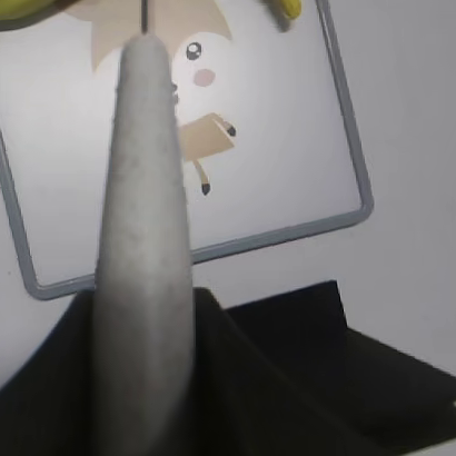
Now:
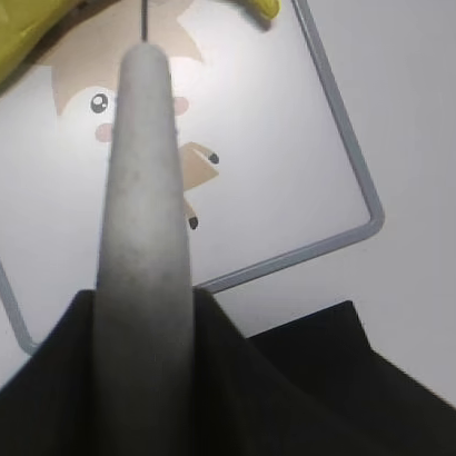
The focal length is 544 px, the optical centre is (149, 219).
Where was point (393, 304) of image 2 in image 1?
[371, 286]
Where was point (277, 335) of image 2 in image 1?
[267, 303]
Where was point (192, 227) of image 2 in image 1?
[204, 193]
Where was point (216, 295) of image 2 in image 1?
[215, 261]
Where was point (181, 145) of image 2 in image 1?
[203, 115]
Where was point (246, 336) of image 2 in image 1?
[238, 302]
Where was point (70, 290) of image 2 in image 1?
[79, 239]
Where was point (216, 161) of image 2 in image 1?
[233, 134]
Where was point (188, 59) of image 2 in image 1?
[218, 36]
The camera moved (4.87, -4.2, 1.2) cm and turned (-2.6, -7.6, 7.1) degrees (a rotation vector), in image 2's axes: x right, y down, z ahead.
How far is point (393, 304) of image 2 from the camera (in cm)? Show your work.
Same point in image 1: (371, 286)
Lens distortion: small
With the camera's turn undone = (371, 286) rotated by (2.6, 7.6, -7.1) degrees = (465, 230)
Disparity in y = 230 − 304 = -74 px
Pixels from centre = 230 − 219 = 11 px
Depth = (focal length × move down − pixels from centre × move ahead) / disparity = (544 × (-4.2) − 11 × 1.2) / (-74) = (-2284.8 − 13.2) / (-74) = -2298 / (-74) = 31.1 cm
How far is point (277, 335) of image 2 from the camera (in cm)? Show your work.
Same point in image 1: (267, 303)
Lens distortion: small
With the camera's turn undone = (267, 303) rotated by (2.6, 7.6, -7.1) degrees = (353, 260)
Disparity in x = 353 − 277 = 76 px
Pixels from centre = 353 − 149 = 204 px
Depth = (focal length × move right − pixels from centre × move ahead) / disparity = (544 × 4.87 − 204 × 1.2) / 76 = (2649.28 − 244.8) / 76 = 2404.48 / 76 = 31.6 cm
